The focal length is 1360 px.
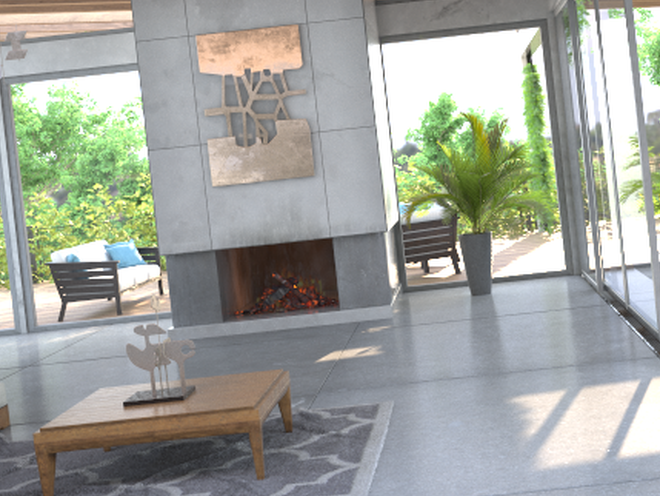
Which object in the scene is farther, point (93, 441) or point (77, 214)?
point (77, 214)

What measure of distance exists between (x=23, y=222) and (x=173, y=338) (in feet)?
10.1

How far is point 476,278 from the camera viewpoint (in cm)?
1315

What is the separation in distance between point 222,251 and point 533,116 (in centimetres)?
363

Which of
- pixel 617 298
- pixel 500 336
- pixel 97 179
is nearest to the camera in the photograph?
pixel 500 336

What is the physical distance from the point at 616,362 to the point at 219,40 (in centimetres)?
527

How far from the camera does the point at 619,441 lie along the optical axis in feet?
20.6

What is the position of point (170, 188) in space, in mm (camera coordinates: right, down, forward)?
(-1414, -532, 12299)

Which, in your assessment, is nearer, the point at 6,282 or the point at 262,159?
the point at 262,159

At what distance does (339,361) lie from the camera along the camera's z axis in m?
9.93

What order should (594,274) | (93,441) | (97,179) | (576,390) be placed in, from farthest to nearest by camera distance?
1. (97,179)
2. (594,274)
3. (576,390)
4. (93,441)

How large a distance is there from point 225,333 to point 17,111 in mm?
3900

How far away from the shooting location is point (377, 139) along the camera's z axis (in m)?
12.1

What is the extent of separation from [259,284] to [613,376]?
6868 millimetres

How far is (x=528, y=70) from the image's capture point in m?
14.0

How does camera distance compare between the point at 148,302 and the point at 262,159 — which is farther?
the point at 148,302

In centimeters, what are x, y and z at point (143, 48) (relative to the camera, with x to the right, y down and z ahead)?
(-164, -177, 1222)

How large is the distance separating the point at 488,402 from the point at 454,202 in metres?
6.14

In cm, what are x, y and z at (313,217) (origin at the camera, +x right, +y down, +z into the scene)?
(-15, -27, 1219)

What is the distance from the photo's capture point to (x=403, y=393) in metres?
8.27

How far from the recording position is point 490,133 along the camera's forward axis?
14.1m

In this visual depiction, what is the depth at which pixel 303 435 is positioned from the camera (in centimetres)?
733

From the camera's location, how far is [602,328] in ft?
32.7
